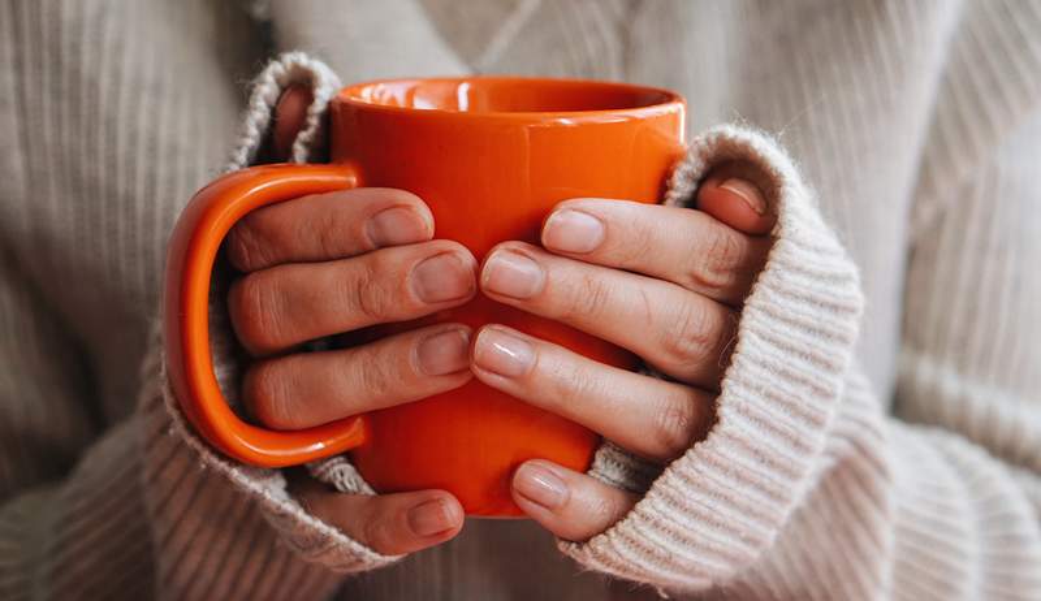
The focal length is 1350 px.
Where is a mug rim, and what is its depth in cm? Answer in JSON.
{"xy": [521, 115], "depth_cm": 30.8}
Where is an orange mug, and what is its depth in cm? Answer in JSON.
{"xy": [473, 206], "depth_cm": 31.6}
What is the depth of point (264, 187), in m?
0.318
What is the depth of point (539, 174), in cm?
31.4
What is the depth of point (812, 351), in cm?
35.0
